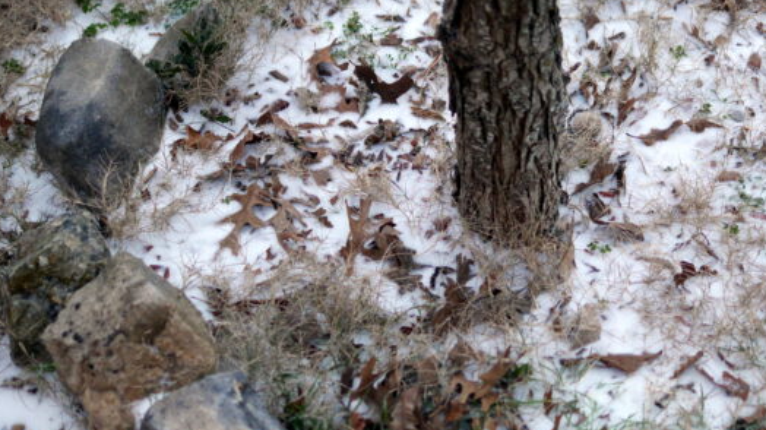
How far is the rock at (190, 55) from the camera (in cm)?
269.2
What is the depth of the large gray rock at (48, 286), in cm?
224.2
